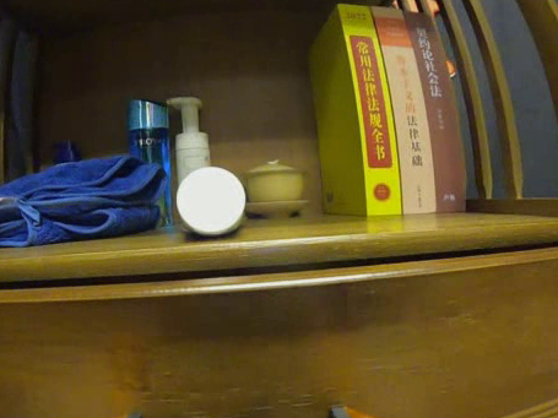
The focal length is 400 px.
### Taking depth into account, what's the distance between the spot at pixel (x=222, y=395) and the spot at pixel (x=350, y=300) (inches)?
I'd say 2.7 inches.

### Figure out the depth difference between the spot at pixel (x=49, y=234) and the closer spot at pixel (x=350, y=300)
Measure in inches.
About 5.2 inches further away.

### The spot at pixel (x=334, y=54): more than 10 inches from the lens or not?
Yes

### The spot at pixel (x=237, y=357) is how far from the spot at pixel (x=334, y=54) (inches)?
It's about 17.1 inches.

### Find the distance between the spot at pixel (x=222, y=395) and the camera. Measure in inches.
5.7 inches.

### What is the distance between the camera and the spot at pixel (x=155, y=342) (inches)?
Roughly 5.6 inches from the viewpoint.

### How far off is the spot at pixel (x=237, y=357) from whoever took this picture (inches)?
About 5.8 inches.

### Between the spot at pixel (x=49, y=234) and the spot at pixel (x=318, y=298), what's the distance (inches)?
It comes to 9.5 inches.

